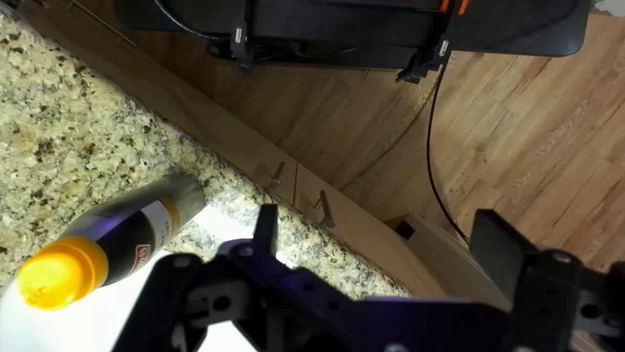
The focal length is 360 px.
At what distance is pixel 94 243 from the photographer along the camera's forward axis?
0.637 feet

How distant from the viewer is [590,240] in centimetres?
130.3

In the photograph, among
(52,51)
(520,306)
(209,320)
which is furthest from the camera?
(52,51)

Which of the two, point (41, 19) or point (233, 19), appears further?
point (233, 19)

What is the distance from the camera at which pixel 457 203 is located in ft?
4.194

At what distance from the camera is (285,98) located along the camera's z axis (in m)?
1.197

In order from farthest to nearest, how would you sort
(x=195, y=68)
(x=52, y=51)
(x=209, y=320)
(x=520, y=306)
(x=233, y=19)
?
1. (x=195, y=68)
2. (x=233, y=19)
3. (x=52, y=51)
4. (x=209, y=320)
5. (x=520, y=306)

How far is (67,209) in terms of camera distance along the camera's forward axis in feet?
1.225

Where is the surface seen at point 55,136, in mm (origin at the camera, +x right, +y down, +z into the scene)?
(-259, -42, 361)

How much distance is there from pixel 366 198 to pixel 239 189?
3.048 feet

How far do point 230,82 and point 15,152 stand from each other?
873 millimetres

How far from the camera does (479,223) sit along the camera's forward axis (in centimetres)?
15.5

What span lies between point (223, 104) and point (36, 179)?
34.10 inches

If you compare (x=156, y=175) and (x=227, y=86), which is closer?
(x=156, y=175)

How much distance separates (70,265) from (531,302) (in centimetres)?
19.9

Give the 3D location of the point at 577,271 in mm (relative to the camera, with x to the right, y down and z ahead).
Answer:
(80, 28, 109)

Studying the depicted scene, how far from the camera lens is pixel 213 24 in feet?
1.497

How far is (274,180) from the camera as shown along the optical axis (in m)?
0.445

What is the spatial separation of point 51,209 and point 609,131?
61.35 inches

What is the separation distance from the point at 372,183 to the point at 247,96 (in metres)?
0.521

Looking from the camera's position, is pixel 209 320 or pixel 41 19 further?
pixel 41 19

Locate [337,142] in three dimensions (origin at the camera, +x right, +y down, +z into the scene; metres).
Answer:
(0.085, -0.122, 1.227)

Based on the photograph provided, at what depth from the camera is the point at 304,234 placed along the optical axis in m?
0.381
